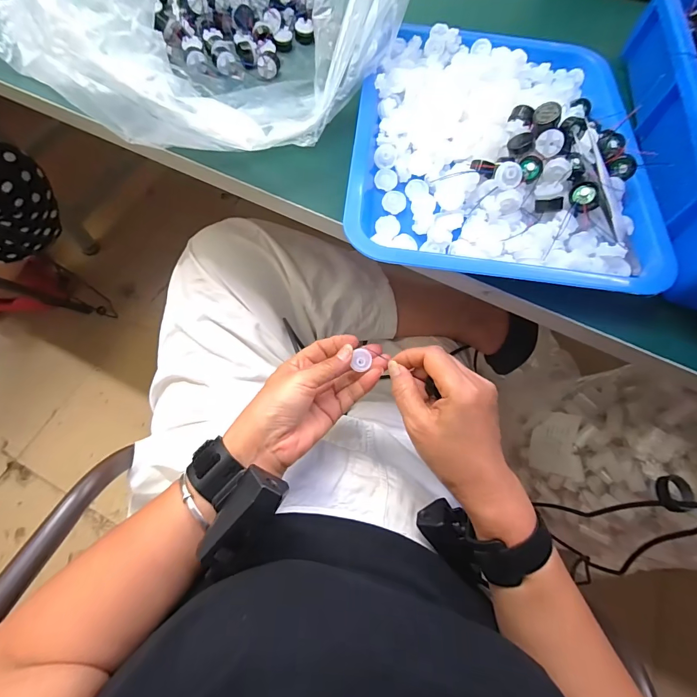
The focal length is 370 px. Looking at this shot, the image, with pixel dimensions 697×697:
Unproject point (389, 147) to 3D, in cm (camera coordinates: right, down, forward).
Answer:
(3.7, -18.4, 34.0)

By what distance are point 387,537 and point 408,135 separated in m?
0.365

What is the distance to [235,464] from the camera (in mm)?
282

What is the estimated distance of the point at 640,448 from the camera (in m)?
0.507

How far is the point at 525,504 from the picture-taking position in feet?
0.949

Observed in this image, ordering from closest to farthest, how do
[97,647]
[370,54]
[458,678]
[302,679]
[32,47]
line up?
[302,679]
[458,678]
[97,647]
[32,47]
[370,54]

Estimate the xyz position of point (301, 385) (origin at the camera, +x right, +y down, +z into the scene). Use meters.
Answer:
(-0.039, 0.030, 0.299)

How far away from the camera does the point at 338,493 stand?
1.152 feet

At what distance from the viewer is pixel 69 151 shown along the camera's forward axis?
1.096 metres

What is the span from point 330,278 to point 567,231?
264 mm

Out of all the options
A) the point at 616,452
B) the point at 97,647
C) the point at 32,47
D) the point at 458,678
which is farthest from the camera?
the point at 616,452

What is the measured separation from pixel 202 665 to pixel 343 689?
2.88 inches

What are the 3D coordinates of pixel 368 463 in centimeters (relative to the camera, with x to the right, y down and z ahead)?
(2.0, 12.0, 39.0)

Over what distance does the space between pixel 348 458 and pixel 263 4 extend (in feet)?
1.671

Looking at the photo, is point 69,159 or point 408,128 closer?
point 408,128

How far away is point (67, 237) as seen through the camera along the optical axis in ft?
3.511

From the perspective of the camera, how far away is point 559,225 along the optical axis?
1.008ft

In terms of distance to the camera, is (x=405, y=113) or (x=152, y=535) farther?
(x=405, y=113)

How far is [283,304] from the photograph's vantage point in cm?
48.0

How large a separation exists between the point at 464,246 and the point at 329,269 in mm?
212

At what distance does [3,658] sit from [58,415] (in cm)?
91.0

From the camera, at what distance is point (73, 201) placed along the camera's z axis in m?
1.113
